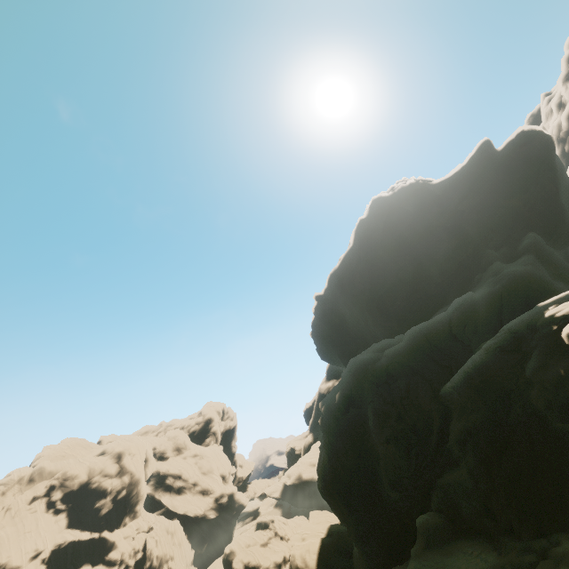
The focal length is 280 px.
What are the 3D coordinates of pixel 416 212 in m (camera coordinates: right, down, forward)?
(19.26, -10.57, 41.50)

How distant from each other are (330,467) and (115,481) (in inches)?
2607

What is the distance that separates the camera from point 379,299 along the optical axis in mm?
40906

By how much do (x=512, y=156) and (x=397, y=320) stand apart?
2723 centimetres

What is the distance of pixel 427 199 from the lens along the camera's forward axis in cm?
4209

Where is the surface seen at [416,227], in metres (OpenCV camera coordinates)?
(18.95, -8.23, 40.84)

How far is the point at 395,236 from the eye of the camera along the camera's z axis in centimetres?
4138

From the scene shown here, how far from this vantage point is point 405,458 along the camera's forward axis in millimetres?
22453

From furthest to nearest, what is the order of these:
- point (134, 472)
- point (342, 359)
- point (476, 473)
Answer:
point (134, 472), point (342, 359), point (476, 473)

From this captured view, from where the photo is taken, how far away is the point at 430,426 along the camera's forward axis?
2267cm

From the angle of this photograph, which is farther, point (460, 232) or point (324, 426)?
point (460, 232)

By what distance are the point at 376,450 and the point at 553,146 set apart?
4495 cm

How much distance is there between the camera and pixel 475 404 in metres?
19.4

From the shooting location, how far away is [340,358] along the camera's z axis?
53250mm

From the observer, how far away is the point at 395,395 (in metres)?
24.3

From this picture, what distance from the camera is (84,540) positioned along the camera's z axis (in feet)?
192

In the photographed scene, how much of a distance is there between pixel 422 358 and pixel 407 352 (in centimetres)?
137

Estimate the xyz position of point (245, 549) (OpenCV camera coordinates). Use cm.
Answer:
(-695, 4766, 5109)

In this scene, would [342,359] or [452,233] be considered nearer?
[452,233]

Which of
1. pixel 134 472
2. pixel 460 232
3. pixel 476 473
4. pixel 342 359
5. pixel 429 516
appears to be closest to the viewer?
pixel 476 473

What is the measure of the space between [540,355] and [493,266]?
19201 millimetres

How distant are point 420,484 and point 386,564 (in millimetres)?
9256

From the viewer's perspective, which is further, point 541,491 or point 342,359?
point 342,359
